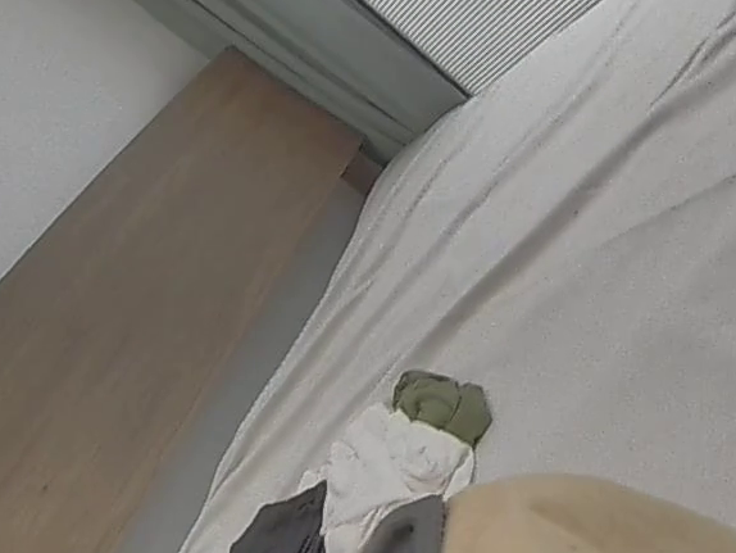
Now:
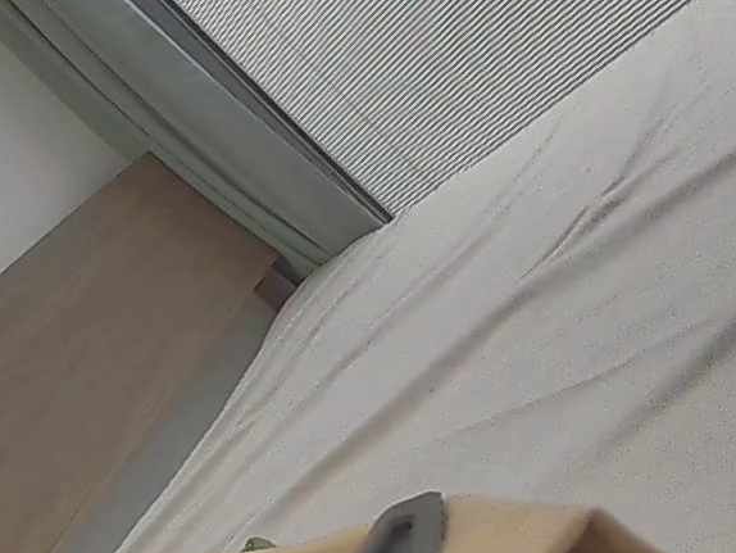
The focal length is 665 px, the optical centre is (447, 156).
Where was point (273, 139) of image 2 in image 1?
[356, 22]
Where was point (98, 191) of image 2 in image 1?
[185, 87]
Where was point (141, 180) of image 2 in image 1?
[227, 72]
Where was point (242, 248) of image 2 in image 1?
[329, 134]
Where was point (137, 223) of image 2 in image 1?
[228, 114]
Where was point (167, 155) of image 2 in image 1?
[250, 47]
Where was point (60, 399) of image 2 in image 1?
[174, 284]
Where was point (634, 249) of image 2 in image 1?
out of view
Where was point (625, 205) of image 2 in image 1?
out of view
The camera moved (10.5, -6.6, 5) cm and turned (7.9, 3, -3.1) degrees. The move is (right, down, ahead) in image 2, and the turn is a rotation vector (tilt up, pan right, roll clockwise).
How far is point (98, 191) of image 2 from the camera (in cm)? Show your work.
Same point in image 1: (185, 87)
Lens distortion: too large to triangulate
Depth ≈ 129.0 cm
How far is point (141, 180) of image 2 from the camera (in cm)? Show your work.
Same point in image 1: (227, 72)
Lens distortion: too large to triangulate
Depth ≈ 137.4 cm
